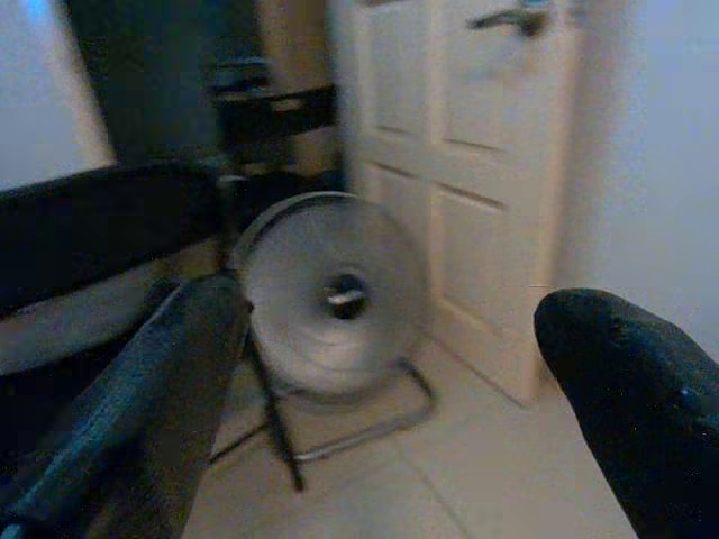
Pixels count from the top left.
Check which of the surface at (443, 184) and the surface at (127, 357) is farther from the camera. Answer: surface at (443, 184)
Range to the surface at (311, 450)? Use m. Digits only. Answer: 0.956
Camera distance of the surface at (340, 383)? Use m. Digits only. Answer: 0.902
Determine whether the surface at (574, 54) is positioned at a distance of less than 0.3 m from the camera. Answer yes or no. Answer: no
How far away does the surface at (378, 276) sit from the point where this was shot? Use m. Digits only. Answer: 0.937
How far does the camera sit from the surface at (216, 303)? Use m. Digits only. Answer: 0.087
